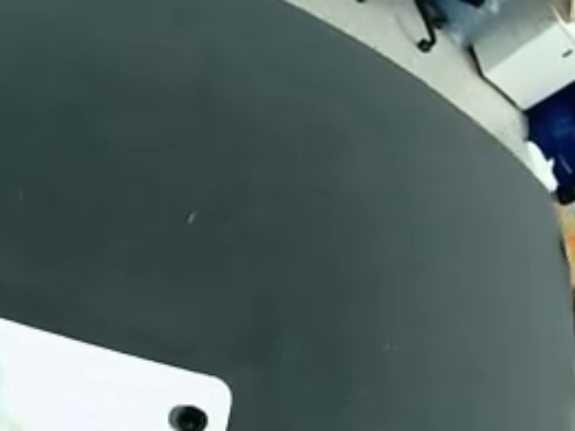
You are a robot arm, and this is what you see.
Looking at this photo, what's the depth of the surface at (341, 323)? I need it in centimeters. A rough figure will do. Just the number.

24

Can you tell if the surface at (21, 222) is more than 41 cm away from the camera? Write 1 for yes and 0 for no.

0

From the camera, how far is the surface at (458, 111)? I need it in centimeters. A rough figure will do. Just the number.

40

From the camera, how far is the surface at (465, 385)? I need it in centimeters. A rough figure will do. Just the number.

28

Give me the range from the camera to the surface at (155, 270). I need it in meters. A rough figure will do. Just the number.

0.19

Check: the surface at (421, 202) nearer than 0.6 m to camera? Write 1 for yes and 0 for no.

1

